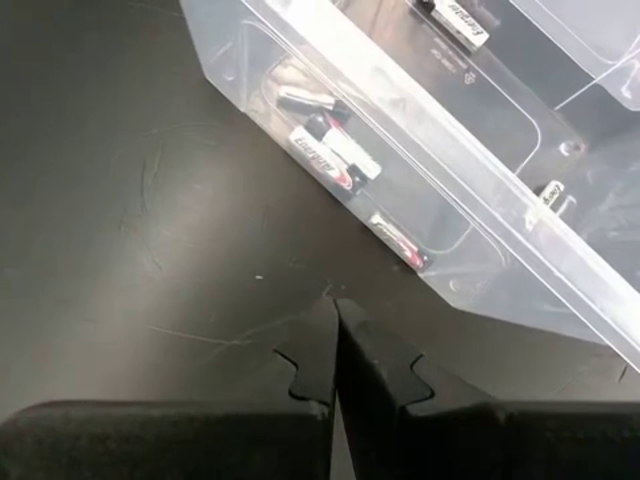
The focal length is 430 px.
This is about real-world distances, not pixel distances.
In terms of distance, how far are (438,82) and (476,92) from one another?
0.026 metres

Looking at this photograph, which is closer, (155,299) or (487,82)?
(155,299)

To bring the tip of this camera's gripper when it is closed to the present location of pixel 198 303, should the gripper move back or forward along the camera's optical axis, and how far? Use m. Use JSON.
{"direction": "forward", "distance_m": 0.127}

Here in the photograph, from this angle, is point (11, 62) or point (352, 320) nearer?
point (352, 320)

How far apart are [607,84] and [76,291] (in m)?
0.356

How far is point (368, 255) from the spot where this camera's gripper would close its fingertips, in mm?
151

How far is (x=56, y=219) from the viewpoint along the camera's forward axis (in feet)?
0.747

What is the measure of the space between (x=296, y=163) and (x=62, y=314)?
0.509 feet

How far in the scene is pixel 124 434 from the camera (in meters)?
0.034

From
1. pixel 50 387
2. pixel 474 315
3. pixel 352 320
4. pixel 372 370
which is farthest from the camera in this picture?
pixel 474 315

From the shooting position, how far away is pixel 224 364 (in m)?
0.235

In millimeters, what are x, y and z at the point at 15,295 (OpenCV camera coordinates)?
(-164, 30, 220)

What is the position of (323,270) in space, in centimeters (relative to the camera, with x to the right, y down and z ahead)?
(0.1, 1.7, 25.2)

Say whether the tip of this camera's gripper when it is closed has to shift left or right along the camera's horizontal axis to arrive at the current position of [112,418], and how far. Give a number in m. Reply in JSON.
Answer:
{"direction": "left", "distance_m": 0.020}

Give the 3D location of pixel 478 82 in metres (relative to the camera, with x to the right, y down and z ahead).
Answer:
(0.100, -0.101, 0.281)

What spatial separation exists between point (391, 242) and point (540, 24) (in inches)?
7.21

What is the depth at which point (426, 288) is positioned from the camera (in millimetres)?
262

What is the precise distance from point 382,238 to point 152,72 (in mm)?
166

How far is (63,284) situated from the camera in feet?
0.737

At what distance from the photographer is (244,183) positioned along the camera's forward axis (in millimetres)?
249

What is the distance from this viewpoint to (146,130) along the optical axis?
24.2cm

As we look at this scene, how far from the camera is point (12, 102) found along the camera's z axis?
0.756 feet

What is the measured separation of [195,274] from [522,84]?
0.782 feet

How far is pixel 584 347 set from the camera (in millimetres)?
277

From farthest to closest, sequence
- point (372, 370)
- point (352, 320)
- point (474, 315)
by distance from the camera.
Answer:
point (474, 315) → point (352, 320) → point (372, 370)

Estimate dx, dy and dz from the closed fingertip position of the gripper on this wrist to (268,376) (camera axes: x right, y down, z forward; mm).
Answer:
(-11, 1, -44)

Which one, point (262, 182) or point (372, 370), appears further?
point (262, 182)
